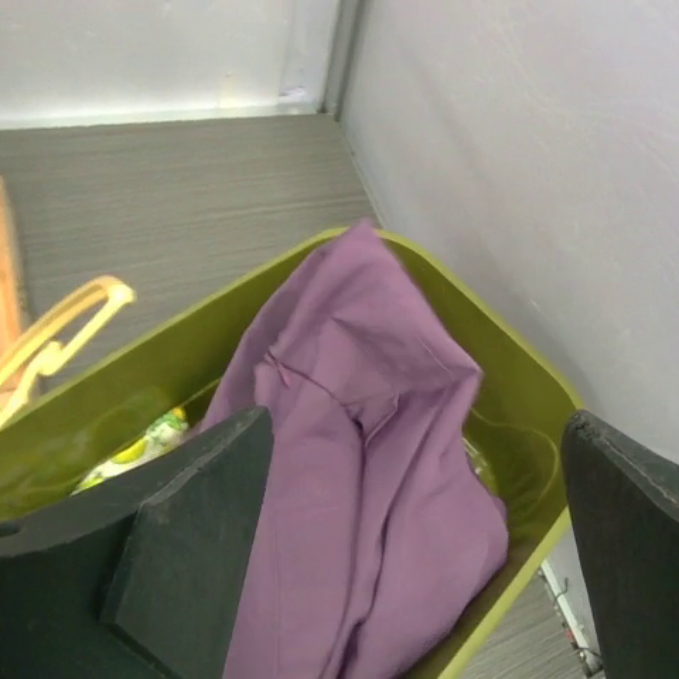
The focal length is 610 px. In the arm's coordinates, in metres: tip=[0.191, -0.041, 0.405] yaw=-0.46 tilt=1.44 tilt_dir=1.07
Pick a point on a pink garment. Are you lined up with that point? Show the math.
Pink garment: pixel (379, 548)
Where the gripper would land if lowered vertically: (302, 600)
Error right in the image ≈ 0.044 m
Error up in the image ≈ 0.031 m
Image right, in the arm's axes = (cos(yaw), sin(yaw)) = (cos(-0.46), sin(-0.46)) = (0.896, -0.444)
Image up, in the arm's axes = (-sin(yaw), cos(yaw)) = (0.444, 0.896)
Move = error right · image right + error up · image up = 0.044 · (0.896, -0.444) + 0.031 · (0.444, 0.896) = (0.053, 0.008) m
New position = tip + move = (0.191, -0.041) + (0.053, 0.008) = (0.244, -0.033) m
Length of the move = √(0.053² + 0.008²) = 0.054 m
Lined up (within 0.02 m)? 0.054 ≥ 0.02, so no
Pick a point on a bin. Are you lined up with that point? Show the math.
Bin: pixel (28, 463)
Where the gripper would land if lowered vertically: (302, 600)
Error right in the image ≈ -0.171 m
Error up in the image ≈ 0.072 m
Image right, in the arm's axes = (cos(yaw), sin(yaw)) = (cos(-0.46), sin(-0.46)) = (0.896, -0.444)
Image up, in the arm's axes = (-sin(yaw), cos(yaw)) = (0.444, 0.896)
Move = error right · image right + error up · image up = -0.171 · (0.896, -0.444) + 0.072 · (0.444, 0.896) = (-0.121, 0.140) m
New position = tip + move = (0.191, -0.041) + (-0.121, 0.140) = (0.070, 0.099) m
Length of the move = √((-0.121)² + 0.140²) = 0.185 m
Lined up (within 0.02 m)? 0.185 ≥ 0.02, so no
